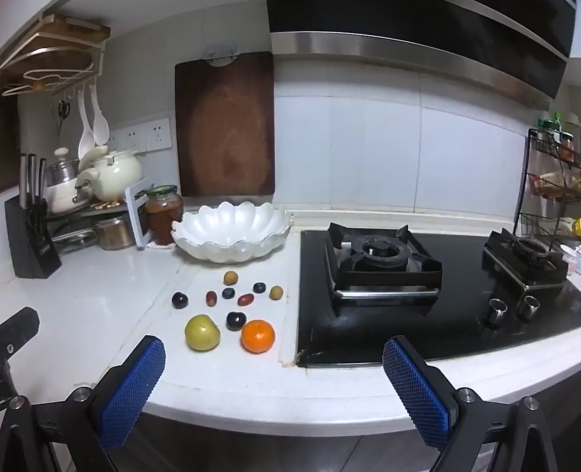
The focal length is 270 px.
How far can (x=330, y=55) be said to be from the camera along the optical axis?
55.6 centimetres

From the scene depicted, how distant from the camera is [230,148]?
66.8cm

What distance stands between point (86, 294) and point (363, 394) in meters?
0.544

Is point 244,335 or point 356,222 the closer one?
point 244,335

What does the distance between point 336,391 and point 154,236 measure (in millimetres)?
579

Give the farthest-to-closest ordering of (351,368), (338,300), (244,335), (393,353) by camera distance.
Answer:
(338,300) → (244,335) → (351,368) → (393,353)

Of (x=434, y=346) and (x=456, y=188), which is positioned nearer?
(x=434, y=346)

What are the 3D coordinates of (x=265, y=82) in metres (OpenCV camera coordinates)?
(-0.056, -0.389, 0.598)

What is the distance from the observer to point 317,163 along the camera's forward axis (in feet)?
2.317

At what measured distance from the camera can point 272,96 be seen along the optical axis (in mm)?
612

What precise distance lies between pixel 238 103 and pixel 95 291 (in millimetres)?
559

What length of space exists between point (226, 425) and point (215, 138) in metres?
0.643

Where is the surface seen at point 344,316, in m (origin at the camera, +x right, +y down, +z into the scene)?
(0.084, 0.122, 0.395)

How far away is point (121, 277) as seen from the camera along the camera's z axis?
1.644ft

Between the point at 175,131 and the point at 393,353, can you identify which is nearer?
the point at 393,353

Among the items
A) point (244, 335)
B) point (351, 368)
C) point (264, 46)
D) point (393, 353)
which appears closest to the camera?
point (393, 353)

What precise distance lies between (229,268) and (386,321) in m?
0.324

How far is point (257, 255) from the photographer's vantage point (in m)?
0.544

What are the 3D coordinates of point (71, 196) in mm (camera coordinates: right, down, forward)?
(-610, -126, 564)

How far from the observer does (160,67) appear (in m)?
0.597

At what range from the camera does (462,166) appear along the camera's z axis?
0.676 metres

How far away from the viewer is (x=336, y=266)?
451mm

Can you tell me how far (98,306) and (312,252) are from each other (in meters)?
0.464
